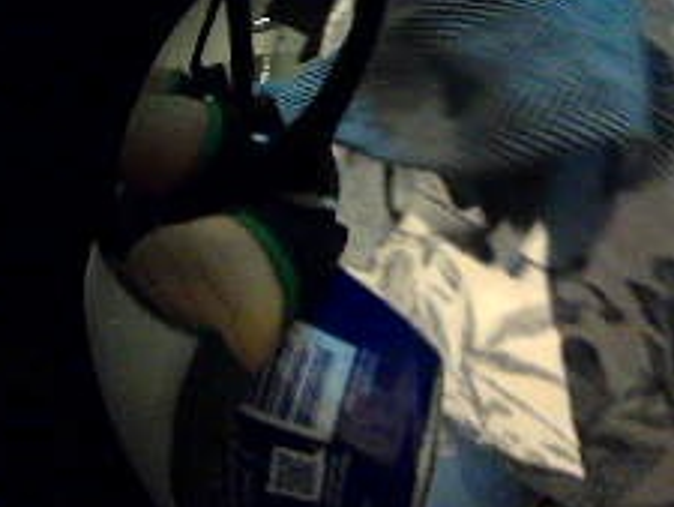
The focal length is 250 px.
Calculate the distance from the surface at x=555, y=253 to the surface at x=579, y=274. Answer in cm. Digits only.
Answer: 1.5
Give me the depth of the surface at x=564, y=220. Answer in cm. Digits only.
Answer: 6.8
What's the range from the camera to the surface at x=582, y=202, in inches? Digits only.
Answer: 2.3
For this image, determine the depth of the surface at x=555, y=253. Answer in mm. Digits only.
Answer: 76
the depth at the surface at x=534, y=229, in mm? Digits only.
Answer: 84
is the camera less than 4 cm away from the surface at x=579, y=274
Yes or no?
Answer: No
